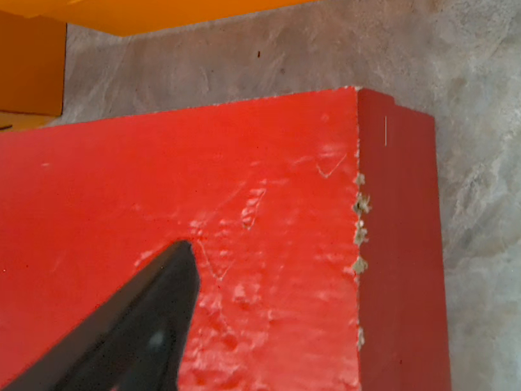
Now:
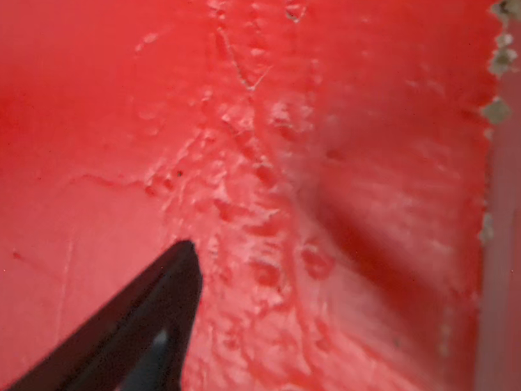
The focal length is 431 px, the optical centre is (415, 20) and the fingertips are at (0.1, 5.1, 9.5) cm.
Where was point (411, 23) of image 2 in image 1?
[313, 221]
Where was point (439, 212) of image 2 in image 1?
[337, 337]
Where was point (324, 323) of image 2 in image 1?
out of view
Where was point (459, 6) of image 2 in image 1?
[337, 208]
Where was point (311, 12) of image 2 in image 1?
[258, 221]
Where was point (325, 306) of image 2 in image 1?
out of view
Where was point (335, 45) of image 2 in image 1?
[272, 241]
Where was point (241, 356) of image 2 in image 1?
out of view
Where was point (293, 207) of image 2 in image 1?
[249, 360]
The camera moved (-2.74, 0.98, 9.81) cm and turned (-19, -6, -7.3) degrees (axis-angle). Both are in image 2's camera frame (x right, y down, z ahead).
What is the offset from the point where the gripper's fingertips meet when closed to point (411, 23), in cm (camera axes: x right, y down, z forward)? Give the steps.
Same point in image 1: (313, 221)
Lens distortion: small
Corrected for the turn = (313, 221) rotated by (19, 6, 7.3) degrees = (353, 53)
Shift in x = 353 - 411 = -58 px
Pixels from centre = 353 - 415 = -62 px
Depth = (focal length · move right - pixels from centre · move ahead) / shift = (431 · (-2.74) - (-62) · 9.81) / (-58) = (-1180.94 - (-608.22)) / (-58) = -572.72 / (-58) = 9.9 cm
Right of the camera = (x - centre x) · depth / focal length = (411 - 415) · 9.9 / 431 = -0.1 cm
Down from the camera = (y - centre y) · depth / focal length = (23 - 20) · 9.9 / 431 = 0.1 cm
From the fingertips = (right, down, depth) - fingertips = (-0.1, 0.1, 9.9) - (0.1, 5.1, 9.5) = (-0.2, -5.0, 0.4) cm
Between the fingers? no
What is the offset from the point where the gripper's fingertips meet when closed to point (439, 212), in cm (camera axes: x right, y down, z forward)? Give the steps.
Same point in image 1: (337, 337)
Lens distortion: small
Corrected for the turn = (337, 337) rotated by (19, 6, 7.3) degrees = (367, 145)
Shift in x = 367 - 439 = -72 px
Pixels from centre = 367 - 415 = -48 px
Depth = (focal length · move right - pixels from centre · move ahead) / shift = (431 · (-2.74) - (-48) · 9.81) / (-72) = (-1180.94 - (-470.88)) / (-72) = -710.06 / (-72) = 9.9 cm
Right of the camera ≈ 0.5 cm
Down from the camera ≈ 4.1 cm
From the fingertips = (right, down, depth) - fingertips = (0.5, 4.1, 9.9) - (0.1, 5.1, 9.5) = (0.4, -1.0, 0.4) cm
Between the fingers? maybe
